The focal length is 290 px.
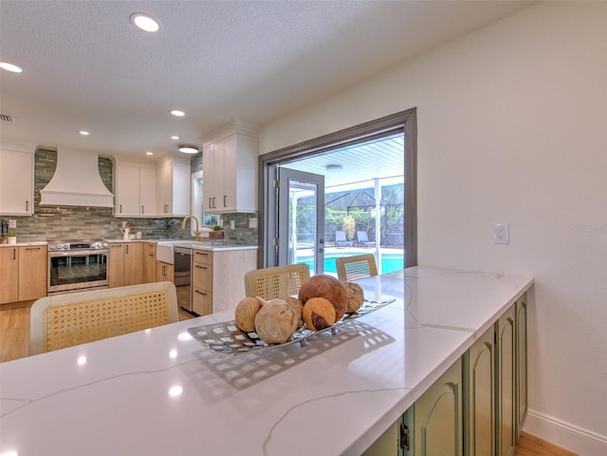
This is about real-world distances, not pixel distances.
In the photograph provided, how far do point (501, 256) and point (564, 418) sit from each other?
0.88m

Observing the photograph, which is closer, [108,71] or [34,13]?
[34,13]

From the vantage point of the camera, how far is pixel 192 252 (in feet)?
11.8

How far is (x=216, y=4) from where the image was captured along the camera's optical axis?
1615 mm

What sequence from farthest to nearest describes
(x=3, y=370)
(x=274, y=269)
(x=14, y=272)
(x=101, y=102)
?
1. (x=14, y=272)
2. (x=101, y=102)
3. (x=274, y=269)
4. (x=3, y=370)

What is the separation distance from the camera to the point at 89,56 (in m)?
2.10

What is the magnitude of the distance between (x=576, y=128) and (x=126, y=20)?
2.57 metres

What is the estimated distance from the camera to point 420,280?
155 centimetres

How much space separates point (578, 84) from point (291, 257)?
3303mm

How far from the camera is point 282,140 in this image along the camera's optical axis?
3252mm

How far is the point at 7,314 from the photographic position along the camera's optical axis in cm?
375

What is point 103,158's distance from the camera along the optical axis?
5230 millimetres

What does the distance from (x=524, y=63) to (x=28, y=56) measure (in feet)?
10.8

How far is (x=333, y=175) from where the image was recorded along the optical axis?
6.15m

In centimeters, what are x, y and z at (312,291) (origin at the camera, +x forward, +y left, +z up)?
(80, -2, -17)

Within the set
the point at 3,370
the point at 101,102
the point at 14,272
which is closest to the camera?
the point at 3,370

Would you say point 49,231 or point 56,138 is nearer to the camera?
point 56,138

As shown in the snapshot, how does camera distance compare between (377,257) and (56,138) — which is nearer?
(56,138)

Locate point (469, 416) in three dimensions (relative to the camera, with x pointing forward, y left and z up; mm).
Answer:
(883, -503, -573)

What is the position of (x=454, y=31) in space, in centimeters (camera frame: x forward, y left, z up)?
(185, -96, 125)

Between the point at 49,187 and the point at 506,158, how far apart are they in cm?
580

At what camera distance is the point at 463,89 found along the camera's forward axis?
1876mm

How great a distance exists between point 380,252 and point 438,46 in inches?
211
